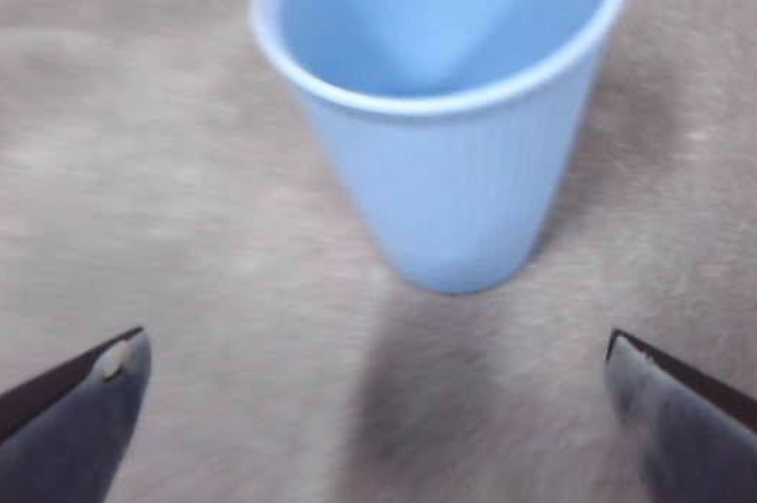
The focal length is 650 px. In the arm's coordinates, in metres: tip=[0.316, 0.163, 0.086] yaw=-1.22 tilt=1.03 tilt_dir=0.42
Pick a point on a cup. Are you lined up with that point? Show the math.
Cup: at (433, 13)
Going straight down, the gripper lands at: (406, 459)
Gap right in the image ≈ 0.015 m
Gap up in the image ≈ 0.105 m
Image right, in the arm's axes = (cos(yaw), sin(yaw)) = (cos(-1.22), sin(-1.22)) = (0.344, -0.939)
Image up, in the arm's axes = (-sin(yaw), cos(yaw)) = (0.939, 0.344)
Move = gap right · image right + gap up · image up = 0.015 · (0.344, -0.939) + 0.105 · (0.939, 0.344) = (0.104, 0.022) m
Goal = tip + move = (0.316, 0.163) + (0.104, 0.022) = (0.420, 0.185) m
Distance to move = √(0.104² + 0.022²) = 0.106 m
Lined up (within 0.02 m)? 0.106 ≥ 0.02, so no
